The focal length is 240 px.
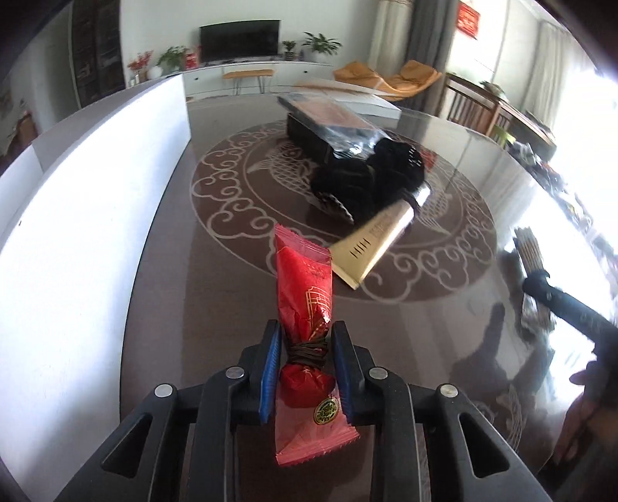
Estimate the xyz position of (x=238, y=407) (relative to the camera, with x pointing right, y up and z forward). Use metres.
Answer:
(-0.020, -0.043, 0.063)

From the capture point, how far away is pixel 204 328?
128mm

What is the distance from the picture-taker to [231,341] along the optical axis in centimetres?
12.6

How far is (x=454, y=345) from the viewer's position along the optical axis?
0.434ft

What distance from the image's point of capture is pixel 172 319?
129mm

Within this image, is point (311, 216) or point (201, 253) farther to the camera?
point (311, 216)

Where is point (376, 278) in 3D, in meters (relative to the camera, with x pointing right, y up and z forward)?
(0.051, -0.007, 0.159)

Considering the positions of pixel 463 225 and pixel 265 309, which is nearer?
pixel 265 309

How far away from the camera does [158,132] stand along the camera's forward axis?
0.167m

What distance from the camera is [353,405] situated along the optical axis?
0.213 feet

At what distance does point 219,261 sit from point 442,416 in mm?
152

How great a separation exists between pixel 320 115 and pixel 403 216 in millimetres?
144

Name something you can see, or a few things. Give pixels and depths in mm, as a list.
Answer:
- dark table (216,309): 136 mm

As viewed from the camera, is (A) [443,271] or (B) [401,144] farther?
(B) [401,144]

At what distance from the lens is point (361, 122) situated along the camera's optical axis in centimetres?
22.6

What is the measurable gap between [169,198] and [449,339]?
0.260 meters

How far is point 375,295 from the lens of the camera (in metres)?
0.151

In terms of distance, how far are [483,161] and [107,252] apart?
1.940 feet
